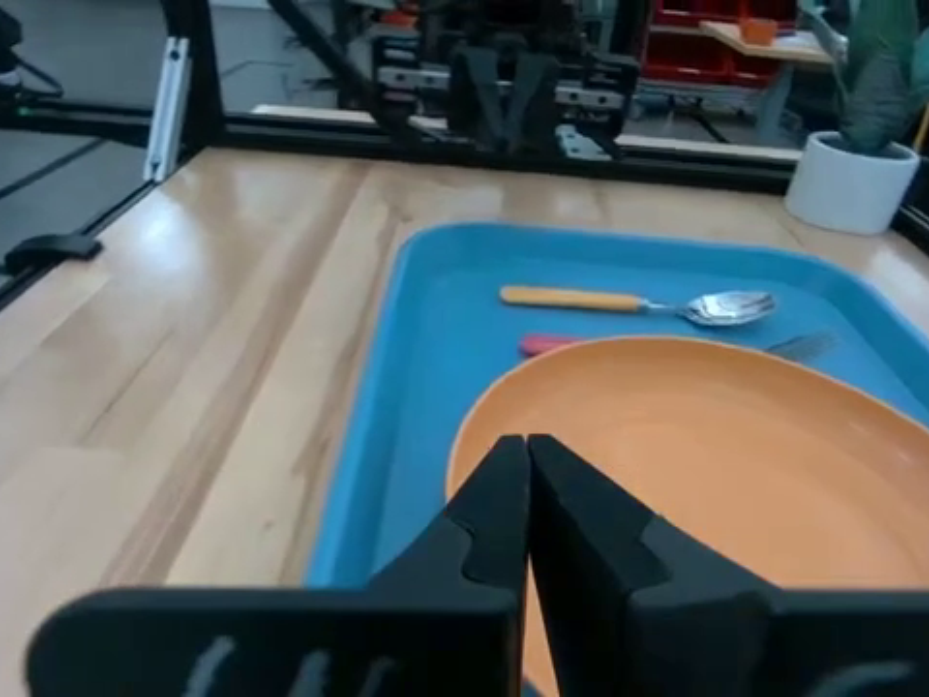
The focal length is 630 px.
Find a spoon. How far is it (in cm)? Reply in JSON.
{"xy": [732, 308], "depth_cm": 42.4}
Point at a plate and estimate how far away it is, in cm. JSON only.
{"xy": [779, 463], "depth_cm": 31.5}
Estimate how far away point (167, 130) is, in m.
0.58
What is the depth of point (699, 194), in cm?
63.6
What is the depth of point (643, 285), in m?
0.46
